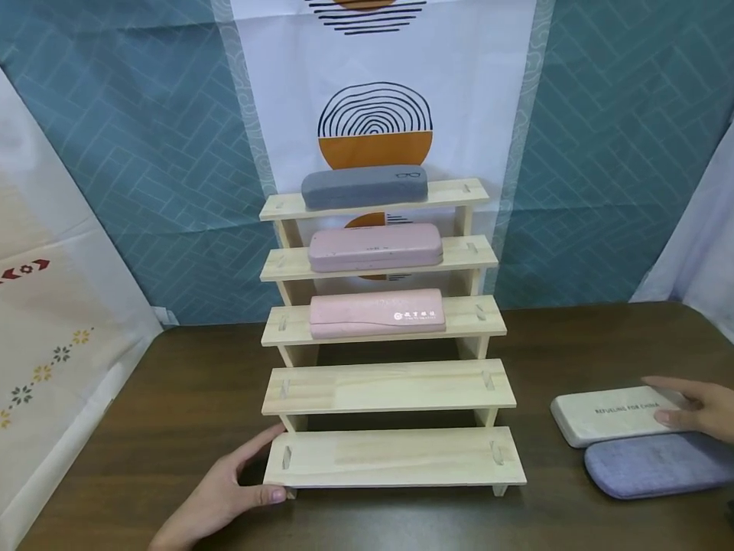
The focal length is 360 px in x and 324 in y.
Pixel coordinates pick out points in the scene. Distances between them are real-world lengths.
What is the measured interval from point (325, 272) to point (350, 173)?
5.70 inches

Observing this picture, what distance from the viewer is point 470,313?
44.9 cm

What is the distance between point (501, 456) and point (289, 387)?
26.6cm

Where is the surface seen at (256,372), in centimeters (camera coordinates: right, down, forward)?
(-18.4, 18.1, 59.9)

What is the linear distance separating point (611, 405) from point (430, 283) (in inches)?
12.50

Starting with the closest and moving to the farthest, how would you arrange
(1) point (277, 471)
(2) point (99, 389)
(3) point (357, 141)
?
(1) point (277, 471)
(3) point (357, 141)
(2) point (99, 389)

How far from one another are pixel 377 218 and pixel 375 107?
0.578ft

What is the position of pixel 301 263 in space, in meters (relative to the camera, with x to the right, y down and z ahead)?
(-0.087, -0.018, 0.475)

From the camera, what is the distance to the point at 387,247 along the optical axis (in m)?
0.432

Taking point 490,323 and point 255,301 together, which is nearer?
point 490,323

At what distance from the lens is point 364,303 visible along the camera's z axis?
438 millimetres

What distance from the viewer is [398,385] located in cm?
44.5

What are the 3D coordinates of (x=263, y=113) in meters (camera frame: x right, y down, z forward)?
(-0.131, -0.226, 0.453)

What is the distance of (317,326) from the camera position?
432 mm

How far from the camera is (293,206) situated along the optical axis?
49.5 centimetres

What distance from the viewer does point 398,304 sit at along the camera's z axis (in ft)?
1.430

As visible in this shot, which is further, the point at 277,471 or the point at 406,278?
the point at 406,278

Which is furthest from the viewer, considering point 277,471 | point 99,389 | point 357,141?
point 99,389

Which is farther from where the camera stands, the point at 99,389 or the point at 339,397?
the point at 99,389

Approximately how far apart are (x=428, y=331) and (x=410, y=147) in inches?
10.79

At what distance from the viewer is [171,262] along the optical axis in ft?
1.937

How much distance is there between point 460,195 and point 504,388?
0.267m

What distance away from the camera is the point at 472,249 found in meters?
0.463
